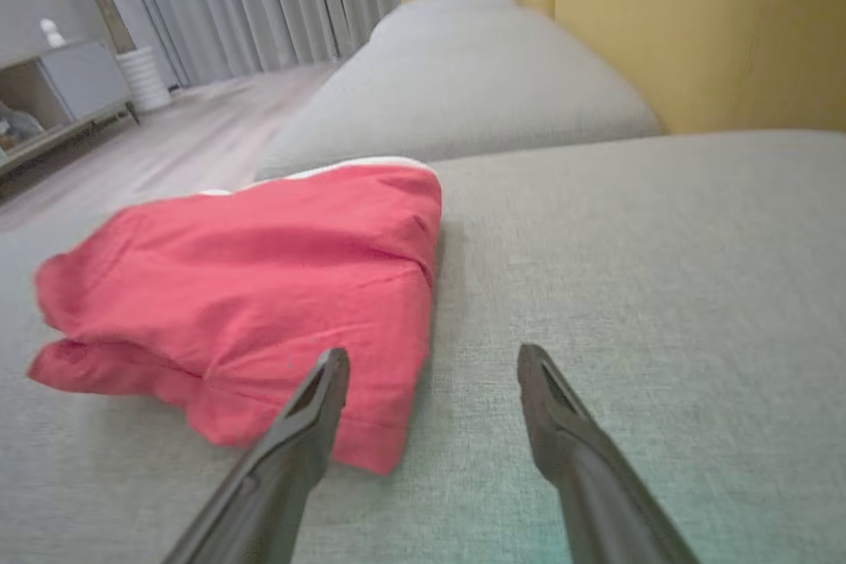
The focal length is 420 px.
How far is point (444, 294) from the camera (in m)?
0.211
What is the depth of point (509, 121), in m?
0.521
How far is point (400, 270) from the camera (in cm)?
17.6
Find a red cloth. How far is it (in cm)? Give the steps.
Location: (213, 287)
Edges: (36, 287), (428, 323)
Apparent size = √((428 - 36)² + (323 - 287)²) = 394 px
Actual size ≈ 16.4 cm
Depth = focal length · actual size / apparent size = 420 · 16.4 / 394 = 17.5 cm
